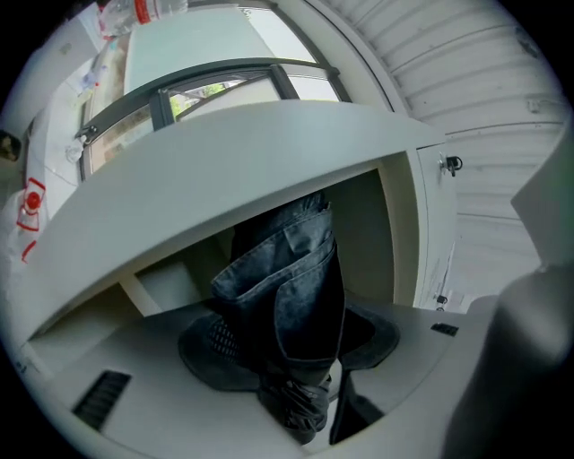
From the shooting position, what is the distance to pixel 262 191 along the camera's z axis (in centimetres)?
3.6

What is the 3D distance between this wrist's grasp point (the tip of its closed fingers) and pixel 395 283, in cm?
11.8

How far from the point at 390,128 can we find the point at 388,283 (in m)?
0.161

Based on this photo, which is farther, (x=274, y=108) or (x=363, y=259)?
(x=363, y=259)

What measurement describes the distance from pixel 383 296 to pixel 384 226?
10.6 cm

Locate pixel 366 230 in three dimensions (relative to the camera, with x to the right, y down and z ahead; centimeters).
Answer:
(8.9, 0.4, 14.0)

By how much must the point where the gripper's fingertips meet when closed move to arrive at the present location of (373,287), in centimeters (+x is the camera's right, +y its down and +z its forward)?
(11.2, 3.1, 5.2)

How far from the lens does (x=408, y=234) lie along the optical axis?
0.322ft

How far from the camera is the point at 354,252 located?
172 millimetres

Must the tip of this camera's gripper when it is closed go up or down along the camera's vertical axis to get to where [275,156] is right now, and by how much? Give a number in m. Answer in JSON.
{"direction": "up", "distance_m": 0.074}

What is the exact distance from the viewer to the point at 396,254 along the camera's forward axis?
11.3 centimetres

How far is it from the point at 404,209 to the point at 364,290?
0.145m

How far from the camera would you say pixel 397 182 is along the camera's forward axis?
3.47 inches

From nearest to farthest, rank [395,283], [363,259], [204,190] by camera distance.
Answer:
[204,190] < [395,283] < [363,259]

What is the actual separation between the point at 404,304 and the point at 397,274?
0.165 feet

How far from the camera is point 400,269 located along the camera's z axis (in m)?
0.115

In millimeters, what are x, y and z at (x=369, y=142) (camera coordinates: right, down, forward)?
(40, -42, 54)

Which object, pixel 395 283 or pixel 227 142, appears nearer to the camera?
pixel 227 142

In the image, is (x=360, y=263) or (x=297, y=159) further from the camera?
(x=360, y=263)

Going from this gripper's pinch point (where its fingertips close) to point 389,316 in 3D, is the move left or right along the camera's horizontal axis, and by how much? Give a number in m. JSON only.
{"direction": "right", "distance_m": 0.044}

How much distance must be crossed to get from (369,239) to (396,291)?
0.074 m

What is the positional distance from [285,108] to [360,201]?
12.2 cm

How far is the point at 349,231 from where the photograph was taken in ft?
0.541

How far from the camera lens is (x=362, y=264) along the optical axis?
0.166m

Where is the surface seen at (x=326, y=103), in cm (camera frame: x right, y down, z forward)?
(1.6, -5.0, 4.2)

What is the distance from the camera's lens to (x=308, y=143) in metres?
0.041

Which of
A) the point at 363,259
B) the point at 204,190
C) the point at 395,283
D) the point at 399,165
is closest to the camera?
the point at 204,190
